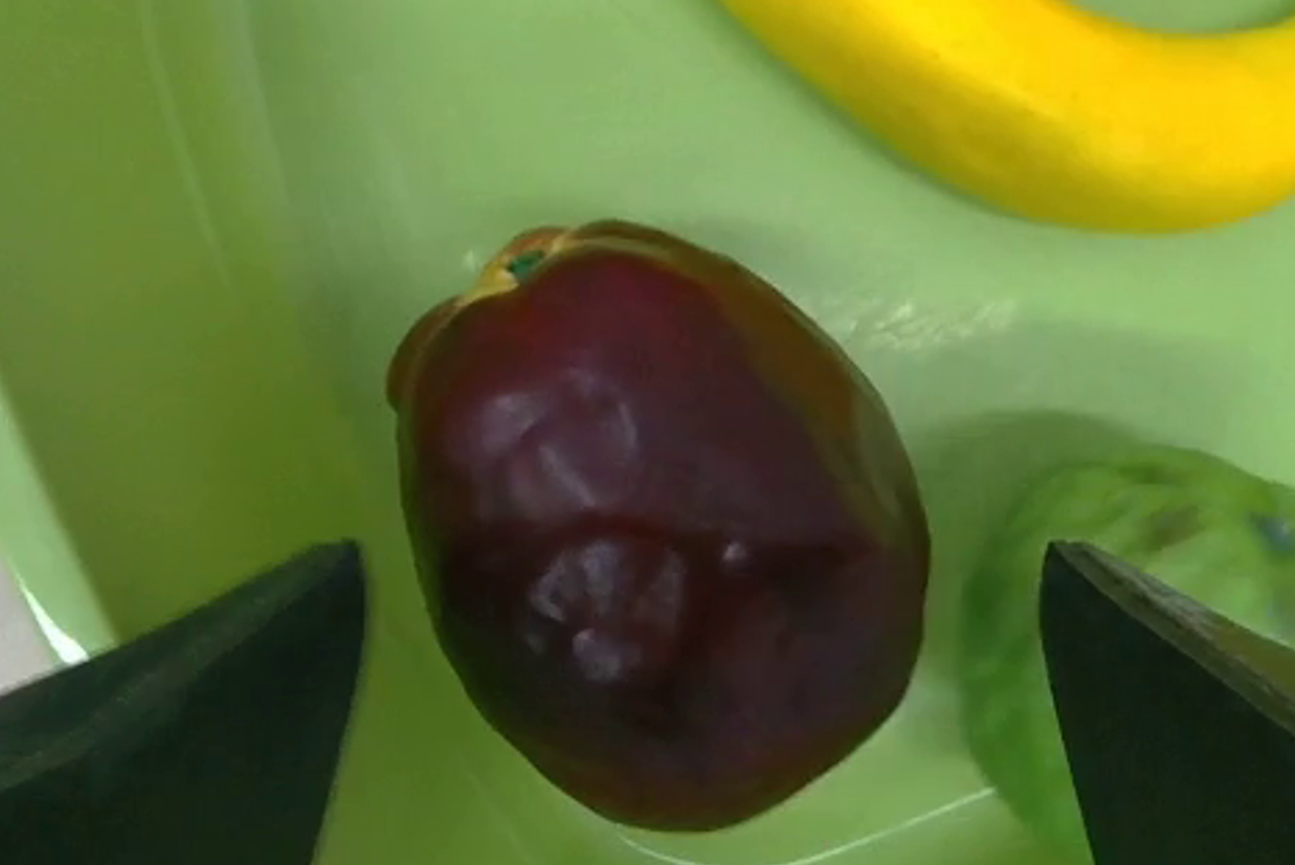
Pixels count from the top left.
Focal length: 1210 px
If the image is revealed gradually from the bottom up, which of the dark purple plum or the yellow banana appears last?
the yellow banana
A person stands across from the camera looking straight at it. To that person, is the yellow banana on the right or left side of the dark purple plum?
left
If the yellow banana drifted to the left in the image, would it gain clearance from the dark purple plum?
no
